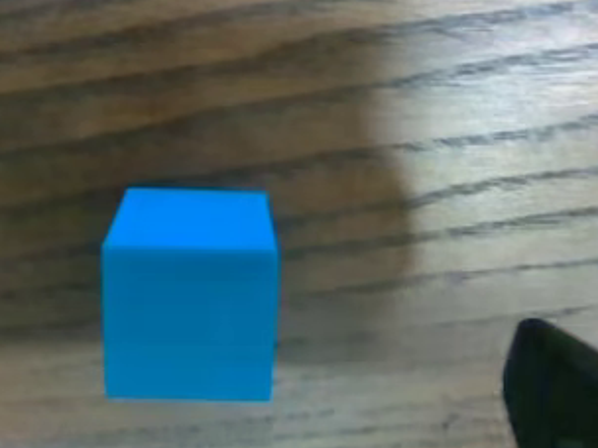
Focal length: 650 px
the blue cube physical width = 26 mm.
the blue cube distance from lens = 94 mm.
